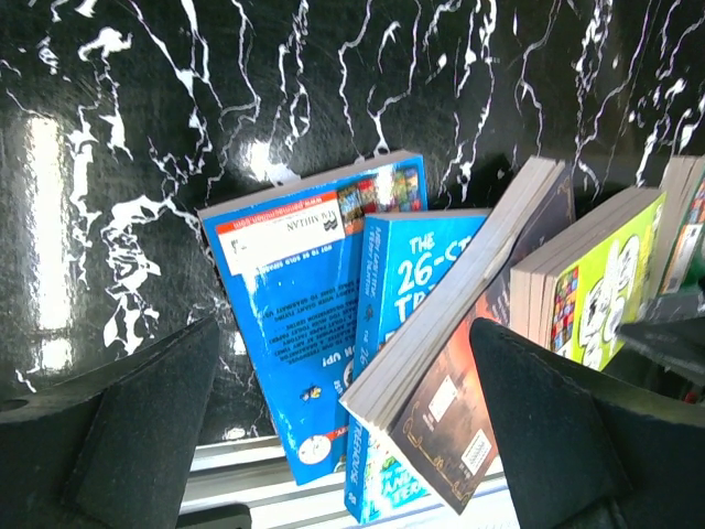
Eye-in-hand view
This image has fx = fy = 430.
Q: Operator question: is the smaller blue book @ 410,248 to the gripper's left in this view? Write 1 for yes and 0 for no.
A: 0
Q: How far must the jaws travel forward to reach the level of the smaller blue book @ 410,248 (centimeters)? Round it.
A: 8
